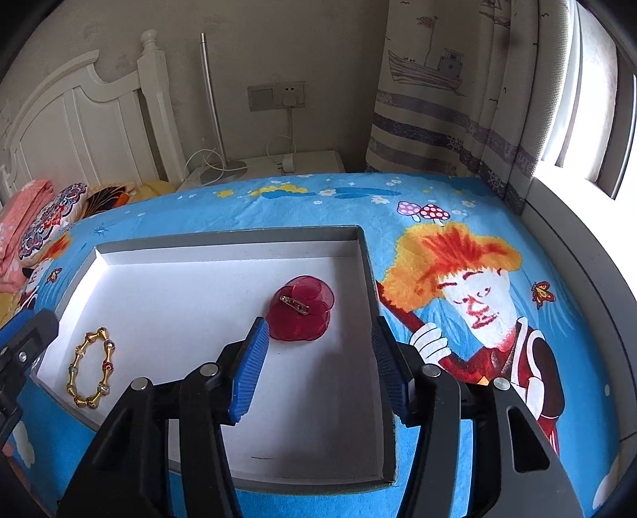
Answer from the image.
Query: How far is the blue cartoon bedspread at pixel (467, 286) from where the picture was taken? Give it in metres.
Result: approx. 0.181 m
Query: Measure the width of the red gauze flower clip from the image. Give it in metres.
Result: approx. 0.038 m
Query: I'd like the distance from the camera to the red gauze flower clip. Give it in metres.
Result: approx. 0.144 m
